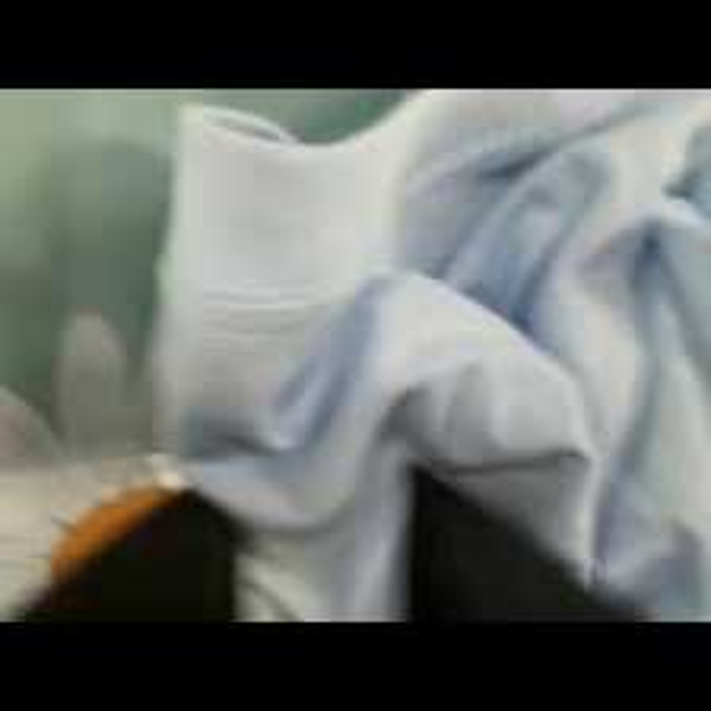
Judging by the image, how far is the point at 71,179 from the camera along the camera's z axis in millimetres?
130

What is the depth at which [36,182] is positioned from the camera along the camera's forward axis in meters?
0.127

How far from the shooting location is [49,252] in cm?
13.5

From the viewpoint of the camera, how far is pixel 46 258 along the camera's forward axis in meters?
0.135
